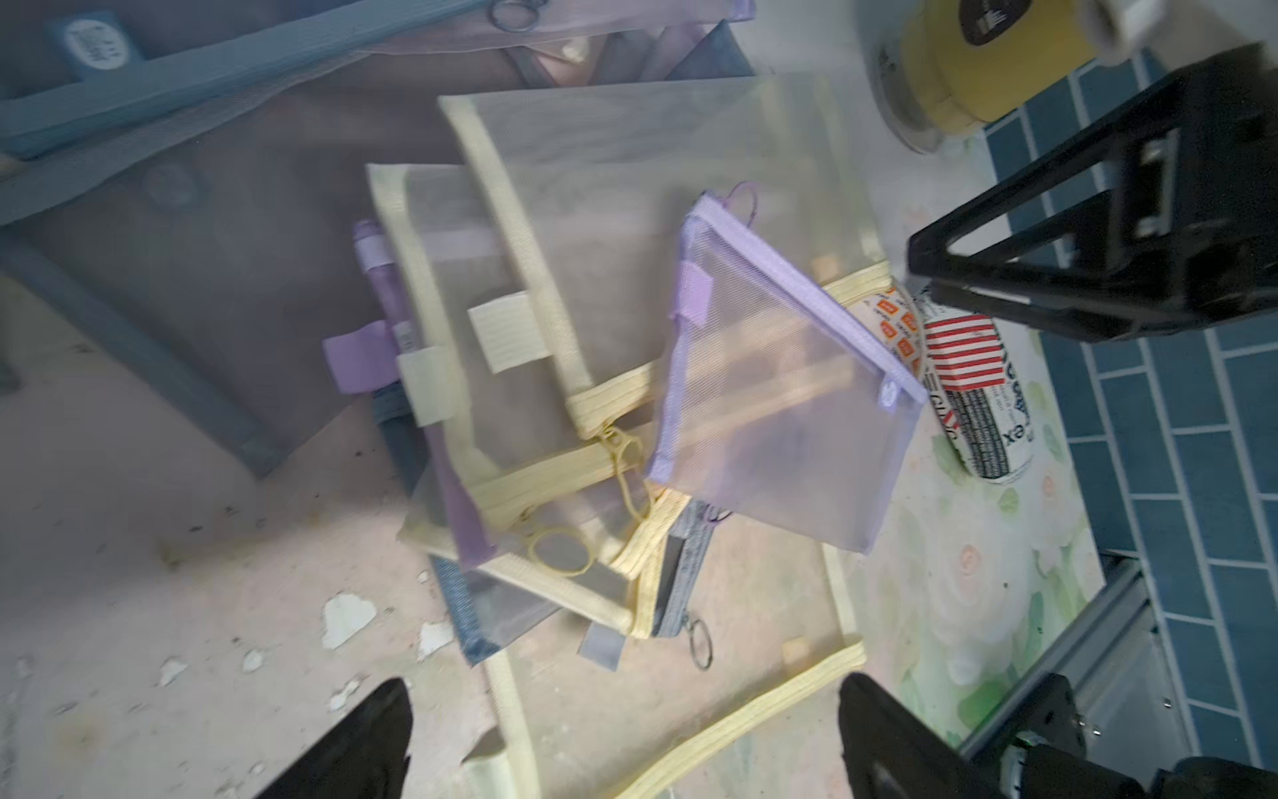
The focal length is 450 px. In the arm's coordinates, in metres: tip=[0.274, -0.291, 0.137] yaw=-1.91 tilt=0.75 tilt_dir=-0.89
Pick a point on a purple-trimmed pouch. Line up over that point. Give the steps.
Purple-trimmed pouch: pixel (781, 409)
Where the gripper would land: (527, 588)
Gap right in the picture ≈ 0.115 m
Gap up in the picture ≈ 0.071 m
Picture right, in the arm's axes = (cos(yaw), sin(yaw)) = (cos(-1.91), sin(-1.91)) = (-0.333, -0.943)
Picture up, in the arm's axes = (-sin(yaw), cos(yaw)) = (0.943, -0.333)
Move = gap right · picture right + gap up · picture up = 0.115 · (-0.333, -0.943) + 0.071 · (0.943, -0.333) = (0.029, -0.132) m
New position = tip + move = (0.274, -0.291) + (0.029, -0.132) = (0.303, -0.423) m
Distance to move = √(0.029² + (-0.132)²) = 0.135 m
Lined up before moving (within 0.02 m)? 0.135 ≥ 0.02, so no
